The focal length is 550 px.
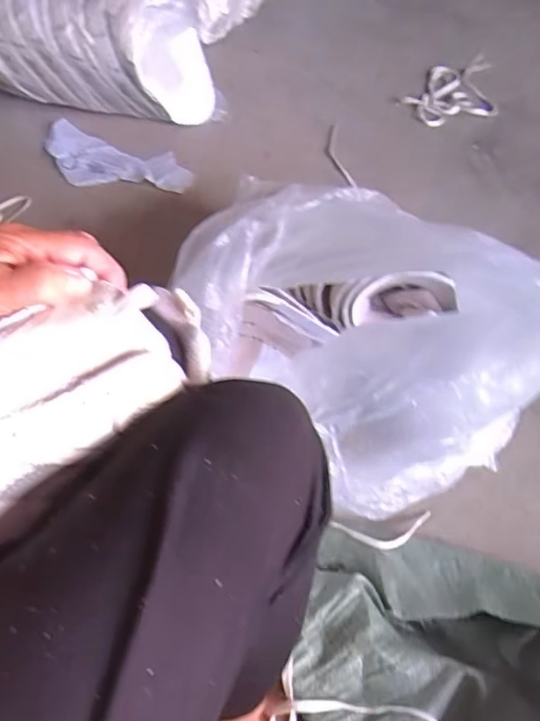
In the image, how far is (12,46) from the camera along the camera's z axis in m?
1.006

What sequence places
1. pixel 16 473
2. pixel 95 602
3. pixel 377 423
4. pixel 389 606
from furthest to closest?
pixel 389 606 → pixel 377 423 → pixel 16 473 → pixel 95 602

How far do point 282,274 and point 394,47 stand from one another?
0.876 metres

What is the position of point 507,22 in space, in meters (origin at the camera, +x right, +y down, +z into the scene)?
(0.449, -0.640, 1.035)

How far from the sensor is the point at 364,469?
1.510 ft

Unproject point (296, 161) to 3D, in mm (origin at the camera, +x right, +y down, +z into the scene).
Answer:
(51, -380, 1047)

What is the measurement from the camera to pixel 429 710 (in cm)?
47.6

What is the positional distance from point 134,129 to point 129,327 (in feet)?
3.013

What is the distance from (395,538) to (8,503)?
0.447 m

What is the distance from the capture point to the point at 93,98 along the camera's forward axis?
1053mm

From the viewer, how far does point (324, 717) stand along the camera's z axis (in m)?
0.471

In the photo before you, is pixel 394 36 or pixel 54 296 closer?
pixel 54 296

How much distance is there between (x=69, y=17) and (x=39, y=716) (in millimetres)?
1091

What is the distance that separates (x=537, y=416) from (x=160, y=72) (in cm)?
86.9

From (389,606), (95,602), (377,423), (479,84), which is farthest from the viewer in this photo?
(479,84)

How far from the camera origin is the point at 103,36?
3.151ft

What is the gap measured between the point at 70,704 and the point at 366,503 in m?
0.427

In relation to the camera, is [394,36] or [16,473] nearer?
[16,473]

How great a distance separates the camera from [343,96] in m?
1.113

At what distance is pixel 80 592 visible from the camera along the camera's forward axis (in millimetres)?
220

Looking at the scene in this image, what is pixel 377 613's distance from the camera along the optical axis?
537 millimetres

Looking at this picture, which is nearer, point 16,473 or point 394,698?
point 16,473

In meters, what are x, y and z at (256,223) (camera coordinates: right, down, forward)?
(-0.014, -0.139, 0.554)
